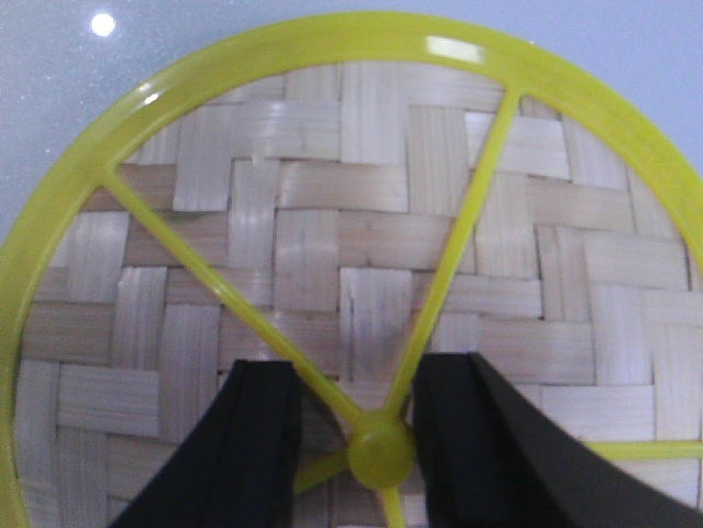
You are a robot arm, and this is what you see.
(1) What distance is pixel 670,78 from the camera at?
Solution: approximately 17.3 cm
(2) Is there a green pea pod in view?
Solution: nope
(3) Pixel 682,322 and pixel 487,152: distance?
Solution: approximately 6.9 cm
(4) Where in the image do you see the woven-bamboo lid, and how far from the camera (in cm)? Not visible? Then just say can't see it.
Solution: 331,220, 13.6 cm
